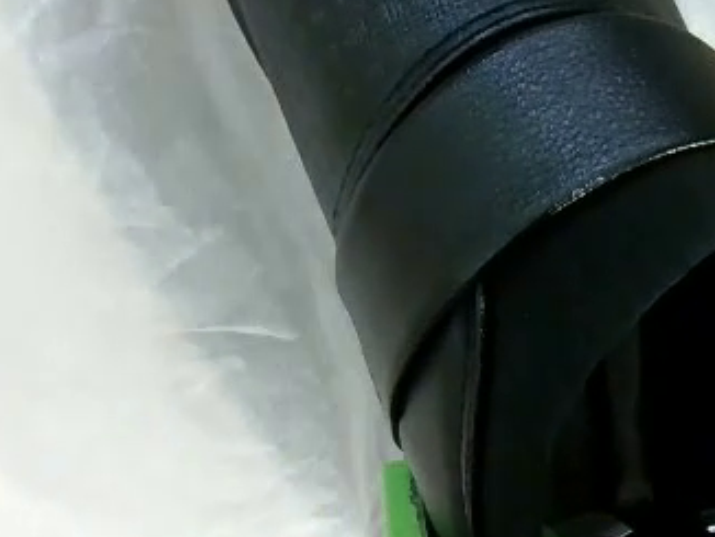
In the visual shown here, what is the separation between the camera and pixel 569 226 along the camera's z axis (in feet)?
0.288

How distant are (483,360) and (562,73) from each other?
3.7 cm

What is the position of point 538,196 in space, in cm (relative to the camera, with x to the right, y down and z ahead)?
(2.1, -0.8, 8.9)

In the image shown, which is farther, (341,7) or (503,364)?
(341,7)

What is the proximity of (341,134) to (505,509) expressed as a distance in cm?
5.7

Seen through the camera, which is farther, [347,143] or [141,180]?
[141,180]

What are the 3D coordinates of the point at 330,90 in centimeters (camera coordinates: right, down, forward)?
(-0.4, -2.6, 11.5)

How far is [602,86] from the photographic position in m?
0.092

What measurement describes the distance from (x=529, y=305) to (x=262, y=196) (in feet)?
0.364

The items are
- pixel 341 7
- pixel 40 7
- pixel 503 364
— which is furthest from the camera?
pixel 40 7

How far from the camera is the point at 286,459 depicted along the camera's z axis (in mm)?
211

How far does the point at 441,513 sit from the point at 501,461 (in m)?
0.017

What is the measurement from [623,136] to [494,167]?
1.6 centimetres

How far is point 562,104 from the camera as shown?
92 millimetres

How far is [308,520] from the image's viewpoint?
0.716ft

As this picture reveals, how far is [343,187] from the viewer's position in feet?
0.372

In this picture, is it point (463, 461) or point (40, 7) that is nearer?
point (463, 461)

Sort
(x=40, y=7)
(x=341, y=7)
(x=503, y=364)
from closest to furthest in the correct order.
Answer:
(x=503, y=364)
(x=341, y=7)
(x=40, y=7)

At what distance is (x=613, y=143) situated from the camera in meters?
0.089

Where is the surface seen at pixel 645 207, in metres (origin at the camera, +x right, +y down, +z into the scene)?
(0.033, -0.007, 0.087)

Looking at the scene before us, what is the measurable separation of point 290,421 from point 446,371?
119mm

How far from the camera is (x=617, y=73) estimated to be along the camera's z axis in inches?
3.67

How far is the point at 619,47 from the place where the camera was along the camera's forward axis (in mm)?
95
